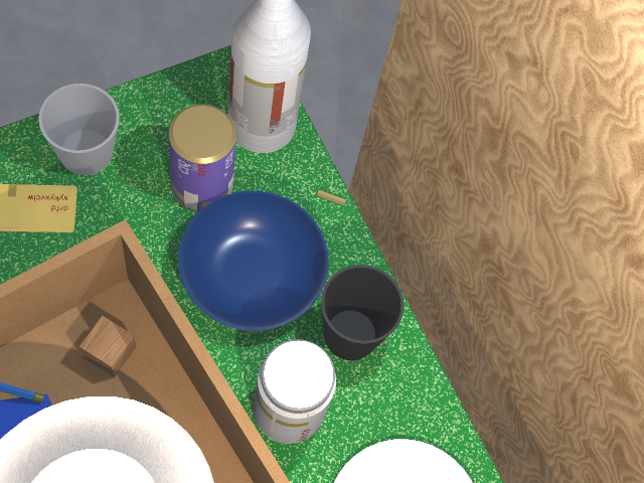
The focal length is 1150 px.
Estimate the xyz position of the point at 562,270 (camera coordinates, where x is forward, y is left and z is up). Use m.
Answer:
(1.298, -0.274, -0.033)

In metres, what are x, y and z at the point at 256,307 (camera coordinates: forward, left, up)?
(1.188, 0.068, -0.068)

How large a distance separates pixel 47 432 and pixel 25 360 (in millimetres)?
176

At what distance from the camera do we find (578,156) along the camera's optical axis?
1.17 metres

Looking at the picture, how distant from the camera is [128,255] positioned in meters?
1.10

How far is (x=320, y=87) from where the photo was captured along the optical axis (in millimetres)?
2373

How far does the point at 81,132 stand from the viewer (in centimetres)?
124.6

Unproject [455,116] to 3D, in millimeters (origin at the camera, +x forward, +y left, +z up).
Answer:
(1412, -164, 155)

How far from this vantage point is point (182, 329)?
1.05 metres

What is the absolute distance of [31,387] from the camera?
1135 mm

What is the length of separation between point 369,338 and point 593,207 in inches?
10.52

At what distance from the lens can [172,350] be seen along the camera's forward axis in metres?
1.16

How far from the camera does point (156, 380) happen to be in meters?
1.15

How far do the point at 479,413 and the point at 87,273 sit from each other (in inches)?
32.61

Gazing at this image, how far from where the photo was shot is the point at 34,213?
120.8 cm

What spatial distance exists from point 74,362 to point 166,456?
0.577ft
